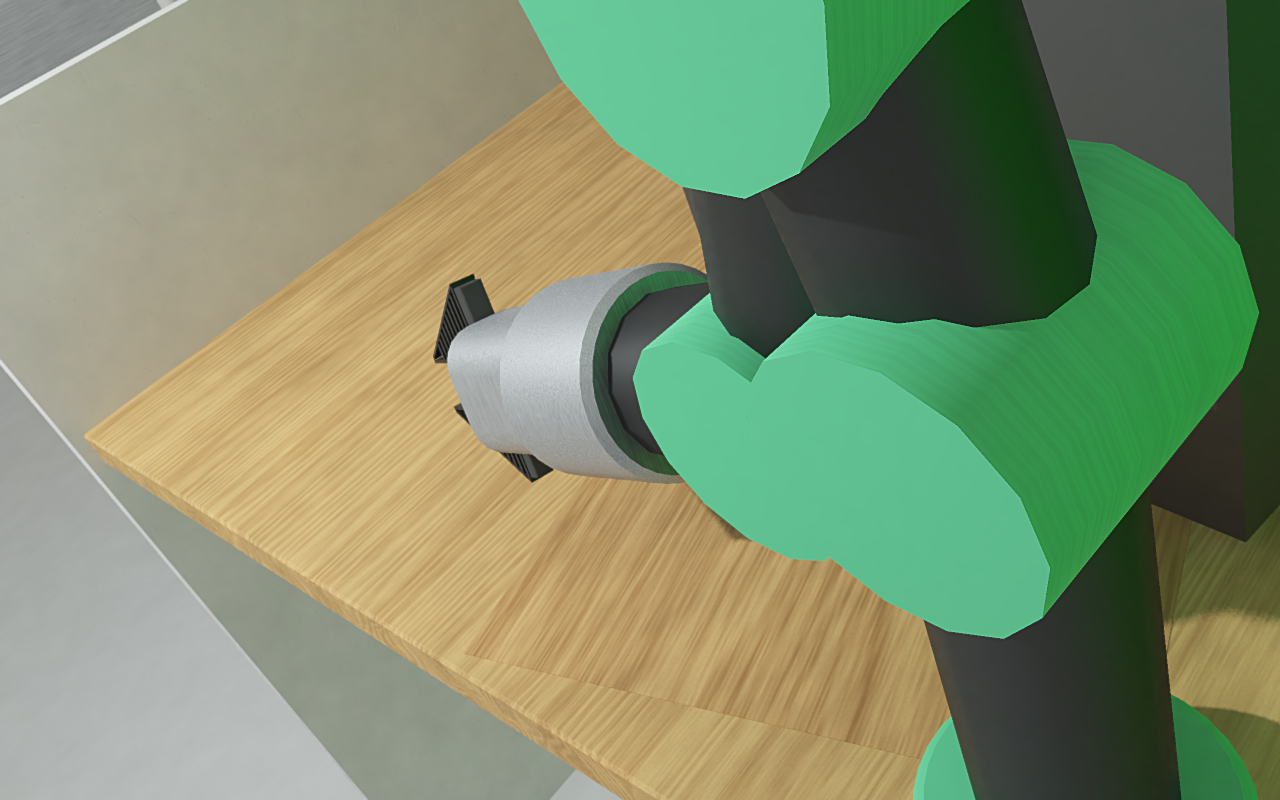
Would pixel 887,668 be more than 20 cm from the camera in this shot? Answer yes or no.

yes

Calculate the distance from pixel 1109,651 to pixel 1203,299. Use centimetres. Use a full sentence.

The vector from pixel 1109,651 to pixel 1203,299 has a length of 8.6 cm.

Find the distance between pixel 921,351 and the camera. Use centimetres. Use a full sentence.

Seen from the camera, pixel 921,351 lies at a depth of 20.6 cm.

Please report the distance between the lens and pixel 1252,390. Use centimetres. Use a full sentence.

The distance from the camera to pixel 1252,390 comes out to 39.1 cm.

Say the depth of pixel 1226,622. Use centimetres. Use a full sentence.

In this image, the depth of pixel 1226,622 is roughly 40.6 cm.

distance from camera to pixel 1112,722? Use centimetres. Use a full sentence.

The distance between the lens and pixel 1112,722 is 27.4 cm.

